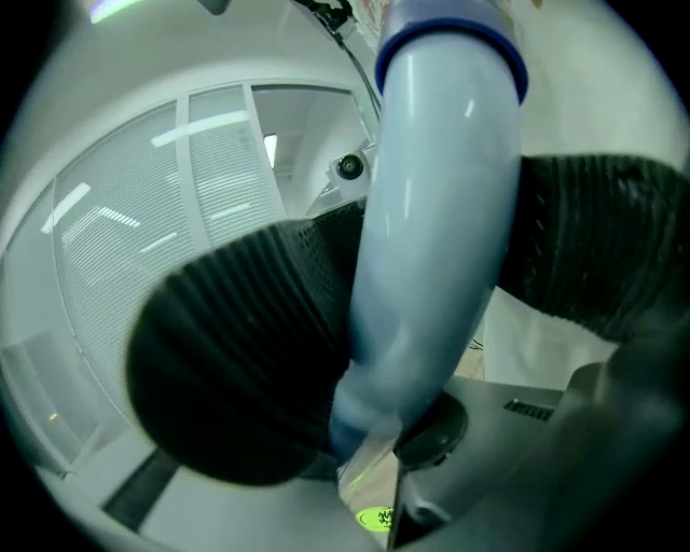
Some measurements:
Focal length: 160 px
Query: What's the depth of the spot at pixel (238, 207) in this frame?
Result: 0.777m
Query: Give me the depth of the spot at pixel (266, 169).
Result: 0.826m
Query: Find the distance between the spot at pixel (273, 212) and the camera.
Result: 0.873m
